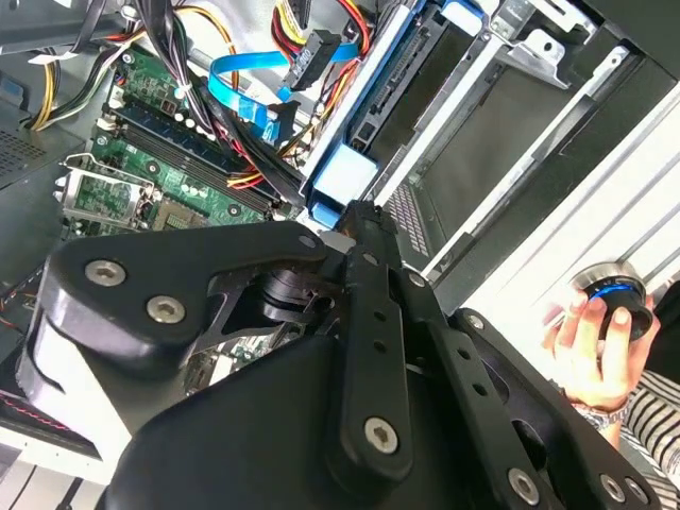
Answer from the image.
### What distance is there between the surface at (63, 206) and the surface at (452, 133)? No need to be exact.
Around 13 inches.

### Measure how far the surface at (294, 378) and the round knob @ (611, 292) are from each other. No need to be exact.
approx 16 inches

